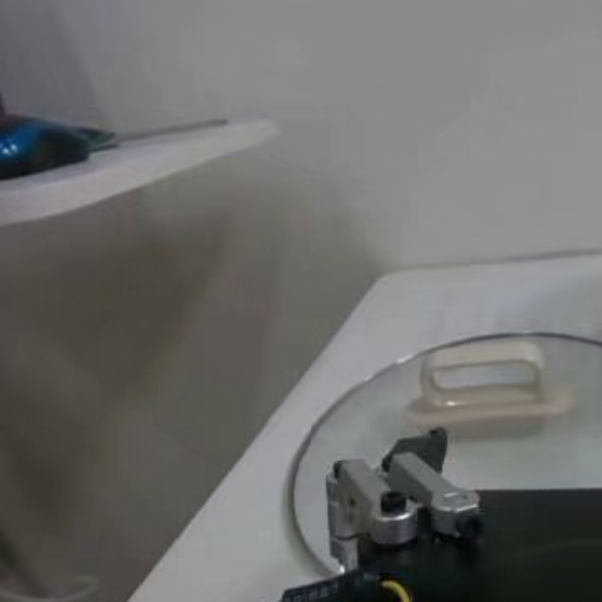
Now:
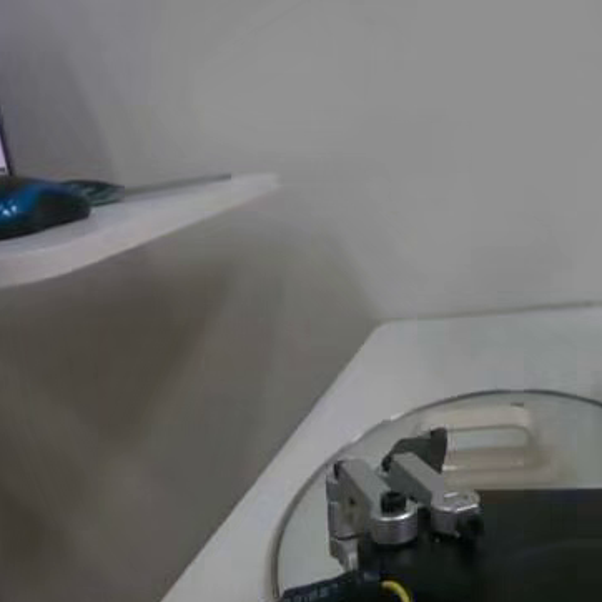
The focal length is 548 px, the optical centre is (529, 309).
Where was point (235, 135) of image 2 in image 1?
[229, 80]
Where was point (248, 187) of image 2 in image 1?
[246, 131]
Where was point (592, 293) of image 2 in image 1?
[595, 240]
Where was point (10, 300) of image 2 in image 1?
[11, 254]
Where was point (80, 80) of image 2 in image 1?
[65, 22]
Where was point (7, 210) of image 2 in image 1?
[7, 148]
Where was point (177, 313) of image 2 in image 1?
[179, 265]
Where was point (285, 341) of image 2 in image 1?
[288, 292]
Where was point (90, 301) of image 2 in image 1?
[92, 254]
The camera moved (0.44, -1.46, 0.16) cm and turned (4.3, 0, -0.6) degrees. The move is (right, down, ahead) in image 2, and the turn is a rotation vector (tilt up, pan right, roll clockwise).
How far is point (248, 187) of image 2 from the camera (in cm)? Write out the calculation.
Same point in image 1: (246, 131)
Lens distortion: small
Without the rotation = (246, 131) rotated by (-4.3, 0, 0.6) degrees = (254, 173)
Parallax in y = 173 - 187 = -14 px
Pixels from centre = 173 - 309 = -136 px
Depth = (focal length · move down - pixels from centre · move ahead) / parallax = (548 · (-1.46) - (-136) · 0.16) / (-14) = (-800.08 - (-21.76)) / (-14) = -778.32 / (-14) = 55.6 cm
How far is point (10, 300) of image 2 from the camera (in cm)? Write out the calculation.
Same point in image 1: (11, 254)
Lens distortion: too large to triangulate
Estimated depth ≈ 74.9 cm
